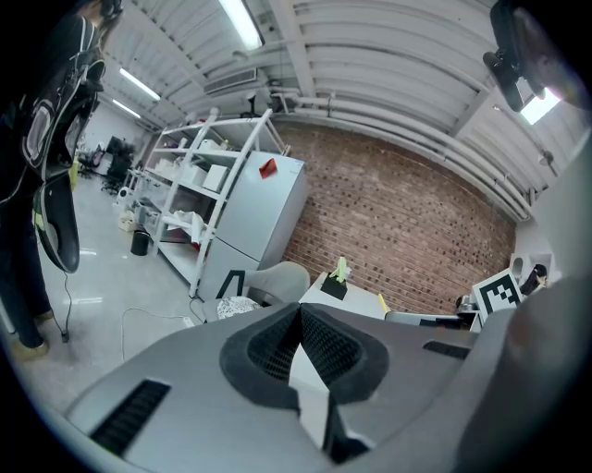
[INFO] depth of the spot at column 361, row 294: 104.1cm
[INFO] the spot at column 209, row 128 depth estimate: 142.6cm
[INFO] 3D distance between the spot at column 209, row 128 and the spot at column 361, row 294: 258.5cm
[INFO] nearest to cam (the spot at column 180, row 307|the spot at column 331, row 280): the spot at column 331, row 280
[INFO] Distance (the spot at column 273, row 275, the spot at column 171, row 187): 172.5cm
